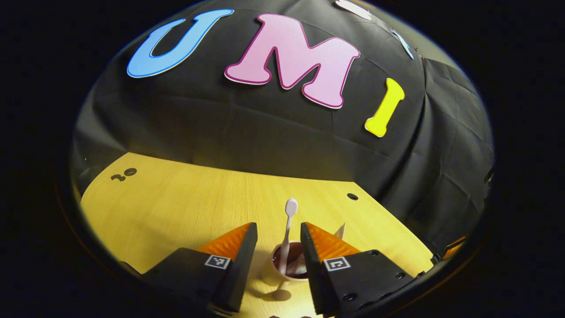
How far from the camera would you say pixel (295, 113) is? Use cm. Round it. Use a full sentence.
Along the camera's viewing axis, pixel (295, 113) is 37 centimetres out.
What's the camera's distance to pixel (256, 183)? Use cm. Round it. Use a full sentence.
The distance between the lens and pixel (256, 183) is 43 centimetres.
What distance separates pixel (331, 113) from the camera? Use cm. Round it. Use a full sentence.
The camera is separated from pixel (331, 113) by 39 centimetres.
